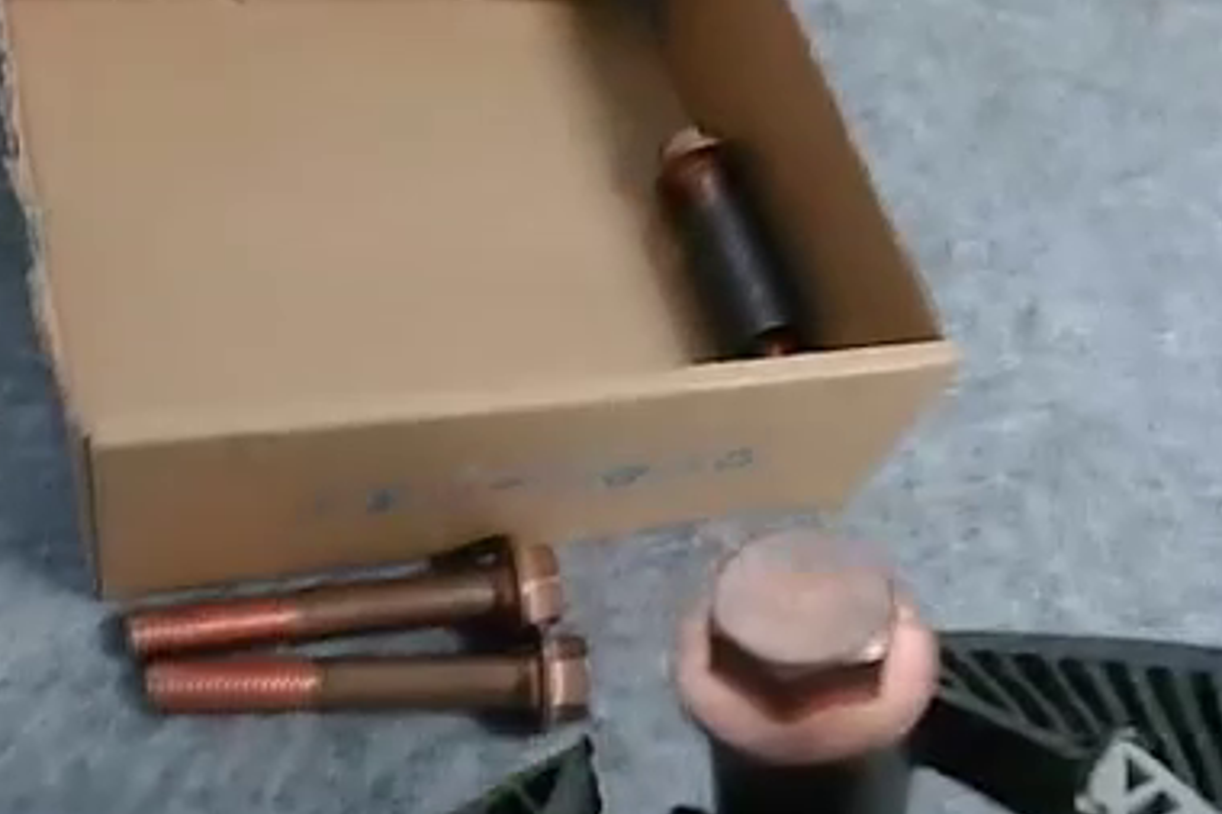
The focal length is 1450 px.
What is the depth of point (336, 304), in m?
0.292
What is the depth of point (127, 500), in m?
0.221
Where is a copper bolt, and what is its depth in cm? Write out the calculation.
Location: (496, 580)
Edge pixels: (141, 611), (561, 581)
Apparent size = sqrt((561 - 141)**2 + (611 - 581)**2) = 421 px
Physical size ~ 7.2 cm
Distance from the camera = focal length * physical size / apparent size = 1450 * 7.2 / 421 = 24.8 cm
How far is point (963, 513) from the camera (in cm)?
31.5
